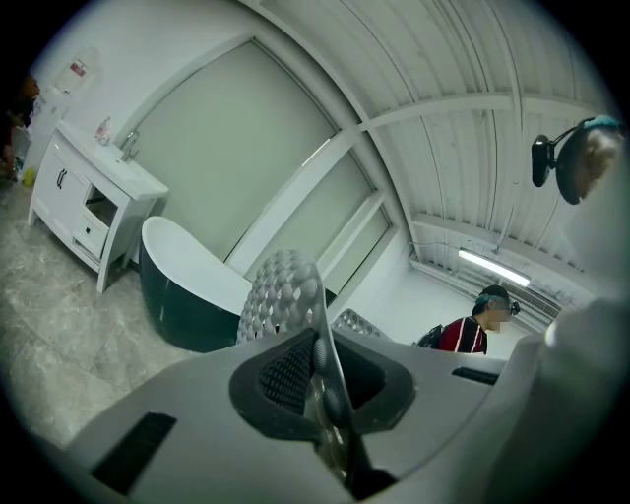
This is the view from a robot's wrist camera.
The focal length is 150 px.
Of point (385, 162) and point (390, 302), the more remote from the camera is point (390, 302).
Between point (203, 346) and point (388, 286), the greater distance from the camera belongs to point (388, 286).
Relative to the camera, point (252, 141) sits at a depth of 4ft.
